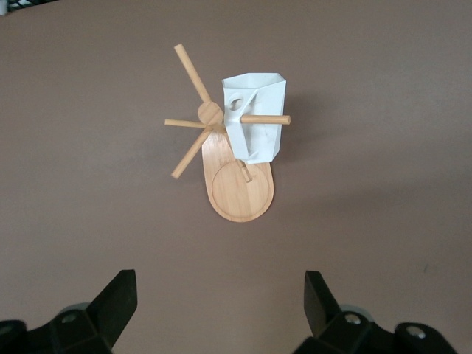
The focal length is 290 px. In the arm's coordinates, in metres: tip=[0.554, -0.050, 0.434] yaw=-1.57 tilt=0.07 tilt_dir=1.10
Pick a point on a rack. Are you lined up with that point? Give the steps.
Rack: at (241, 194)
Where the gripper would land: (246, 197)
Offset right in the image ≈ -0.009 m
Offset up in the image ≈ 0.008 m
Image right, in the arm's axes = (cos(yaw), sin(yaw)) = (cos(-1.57), sin(-1.57)) = (0.001, -1.000)
Image up, in the arm's axes = (-sin(yaw), cos(yaw)) = (1.000, 0.001)
Move = offset right × image right + offset up × image up = -0.009 × (0.001, -1.000) + 0.008 × (1.000, 0.001) = (0.008, 0.009) m
Goal = tip + move = (0.554, -0.050) + (0.008, 0.009) = (0.562, -0.041) m
Distance to move = √(0.008² + 0.009²) = 0.012 m
Lined up (within 0.02 m)? 0.012 < 0.02, so yes
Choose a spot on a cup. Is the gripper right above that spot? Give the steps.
Cup: at (264, 96)
Where the gripper would land: (246, 197)
Offset right in the image ≈ 0.033 m
Offset up in the image ≈ 0.146 m
Image right, in the arm's axes = (cos(yaw), sin(yaw)) = (cos(-1.57), sin(-1.57)) = (0.001, -1.000)
Image up, in the arm's axes = (-sin(yaw), cos(yaw)) = (1.000, 0.001)
Move = offset right × image right + offset up × image up = 0.033 × (0.001, -1.000) + 0.146 × (1.000, 0.001) = (0.146, -0.033) m
Goal = tip + move = (0.554, -0.050) + (0.146, -0.033) = (0.700, -0.083) m
Distance to move = √(0.146² + (-0.033)²) = 0.150 m
Lined up (within 0.02 m)? 0.150 ≥ 0.02, so no
